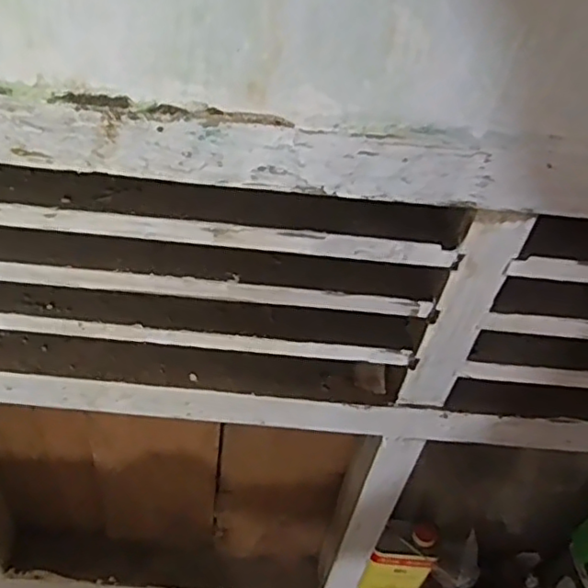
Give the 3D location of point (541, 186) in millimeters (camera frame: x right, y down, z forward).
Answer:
(194, -82, 515)

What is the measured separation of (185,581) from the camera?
107.2 centimetres

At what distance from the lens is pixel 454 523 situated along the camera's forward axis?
3.378ft

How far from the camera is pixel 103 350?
0.68 metres

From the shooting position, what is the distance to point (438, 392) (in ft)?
2.23

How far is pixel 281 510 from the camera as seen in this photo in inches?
40.05

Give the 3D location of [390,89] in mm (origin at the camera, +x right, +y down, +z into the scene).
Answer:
(66, -142, 457)

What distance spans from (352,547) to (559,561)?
404mm

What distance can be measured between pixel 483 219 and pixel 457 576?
73.6cm

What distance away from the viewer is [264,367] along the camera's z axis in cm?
70.0

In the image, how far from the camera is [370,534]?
918mm

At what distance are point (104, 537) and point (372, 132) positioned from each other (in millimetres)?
901

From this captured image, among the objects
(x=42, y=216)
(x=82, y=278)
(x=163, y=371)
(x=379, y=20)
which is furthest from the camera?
(x=163, y=371)

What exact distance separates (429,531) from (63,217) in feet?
2.66

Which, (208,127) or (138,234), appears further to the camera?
(138,234)

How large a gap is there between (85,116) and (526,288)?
0.41 metres

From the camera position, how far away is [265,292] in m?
0.60

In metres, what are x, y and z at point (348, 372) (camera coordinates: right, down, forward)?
(0.062, 0.092, 0.710)

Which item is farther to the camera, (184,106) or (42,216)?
(42,216)

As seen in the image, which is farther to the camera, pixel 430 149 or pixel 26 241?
pixel 26 241

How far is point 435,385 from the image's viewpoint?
67.5 cm

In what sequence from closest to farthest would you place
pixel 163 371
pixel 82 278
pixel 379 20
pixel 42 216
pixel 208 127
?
pixel 379 20
pixel 208 127
pixel 42 216
pixel 82 278
pixel 163 371

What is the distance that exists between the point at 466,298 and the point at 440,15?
259 mm
